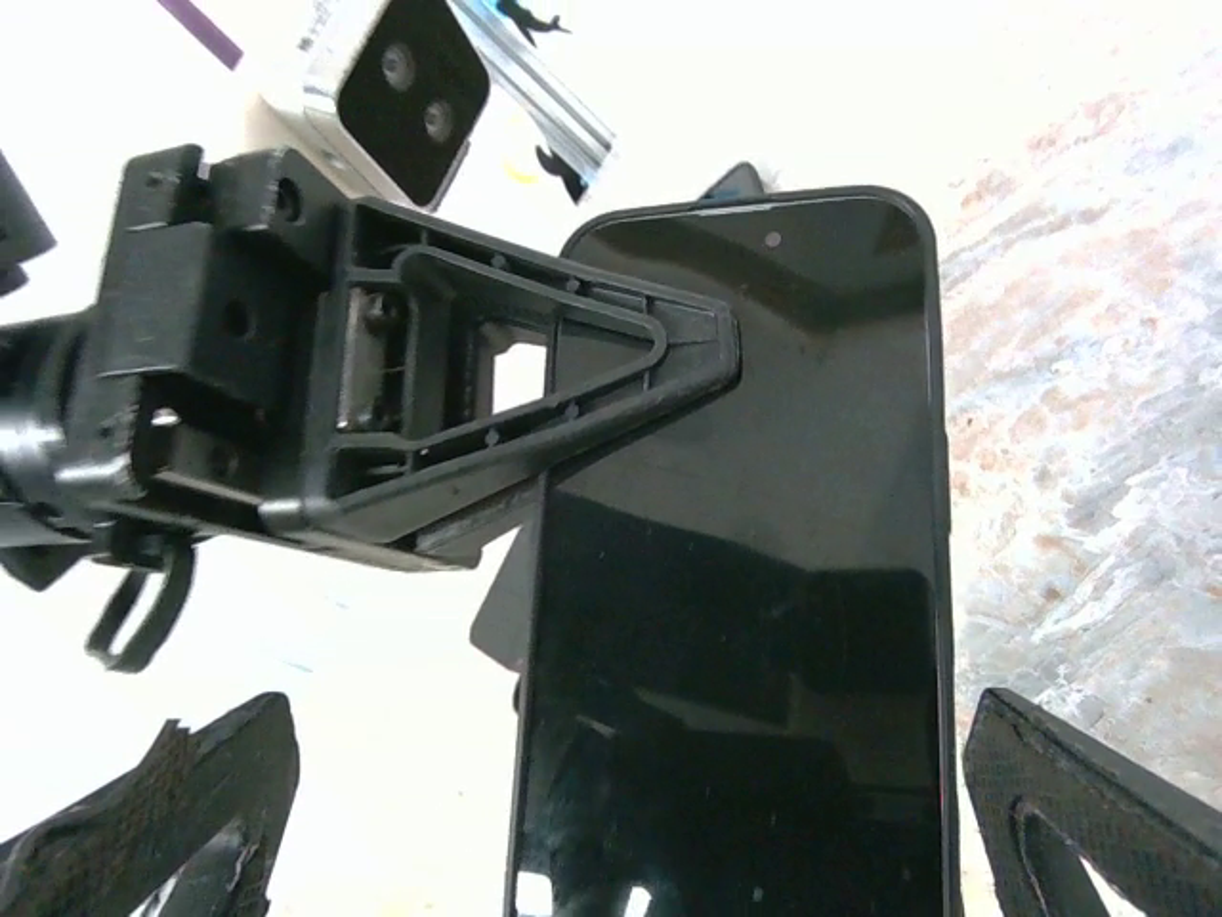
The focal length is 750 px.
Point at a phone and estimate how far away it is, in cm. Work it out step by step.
Pixel: (736, 705)
Edge pixels: (535, 553), (948, 553)
Size in pixels = 948 - 535 = 413 px
Actual size ~ 7.2 cm
Distance from the camera = focal length * actual size / size in pixels = 750 * 7.2 / 413 = 13.1 cm
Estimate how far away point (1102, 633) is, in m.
0.20
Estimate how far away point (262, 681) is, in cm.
65.4
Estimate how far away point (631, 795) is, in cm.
12.6
